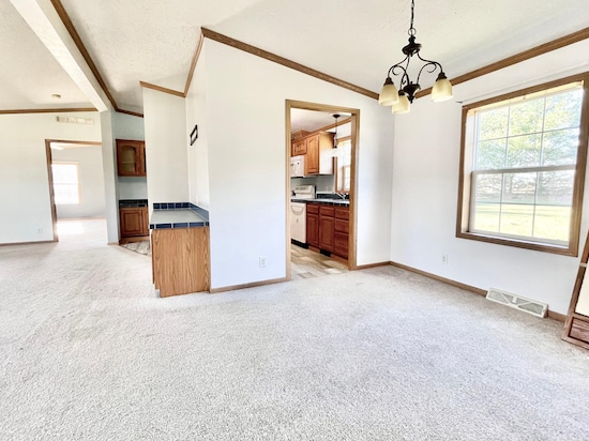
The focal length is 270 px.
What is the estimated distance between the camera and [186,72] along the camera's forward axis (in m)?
3.69

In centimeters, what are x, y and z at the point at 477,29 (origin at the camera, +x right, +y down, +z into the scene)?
(160, -168, 231)

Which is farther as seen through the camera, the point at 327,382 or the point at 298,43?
the point at 298,43

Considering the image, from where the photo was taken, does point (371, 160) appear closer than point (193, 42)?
No

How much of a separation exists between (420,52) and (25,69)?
514 cm

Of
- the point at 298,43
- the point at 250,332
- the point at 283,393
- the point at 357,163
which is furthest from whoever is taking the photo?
the point at 357,163

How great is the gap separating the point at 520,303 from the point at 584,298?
0.52 m

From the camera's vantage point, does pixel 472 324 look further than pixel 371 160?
No

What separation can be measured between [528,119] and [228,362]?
341cm

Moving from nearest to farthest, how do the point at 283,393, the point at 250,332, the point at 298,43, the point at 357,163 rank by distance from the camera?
the point at 283,393, the point at 250,332, the point at 298,43, the point at 357,163

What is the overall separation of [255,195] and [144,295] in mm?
1641

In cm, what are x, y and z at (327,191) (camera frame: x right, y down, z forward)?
(70, -65, 573)

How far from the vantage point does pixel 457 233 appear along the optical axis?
3.15 meters

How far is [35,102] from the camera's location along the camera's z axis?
4.74 m

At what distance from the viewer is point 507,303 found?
2.68 meters

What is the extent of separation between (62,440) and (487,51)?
418 cm

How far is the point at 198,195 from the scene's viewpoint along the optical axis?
374 centimetres

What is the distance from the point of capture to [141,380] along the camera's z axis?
5.33 feet

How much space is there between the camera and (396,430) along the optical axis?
4.33 feet

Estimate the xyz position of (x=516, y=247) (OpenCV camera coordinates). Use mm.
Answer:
(2176, 259, 2663)

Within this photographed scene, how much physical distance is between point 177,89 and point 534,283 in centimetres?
534

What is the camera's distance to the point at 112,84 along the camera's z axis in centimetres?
424

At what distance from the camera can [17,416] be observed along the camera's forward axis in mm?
1346
